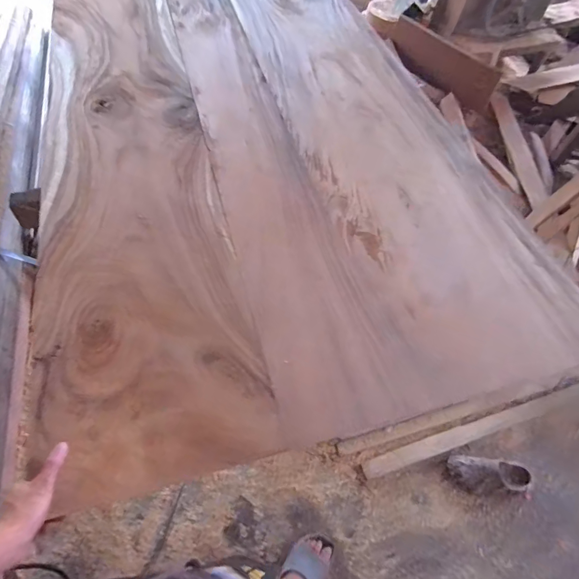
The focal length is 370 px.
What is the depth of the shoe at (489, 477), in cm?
124.4
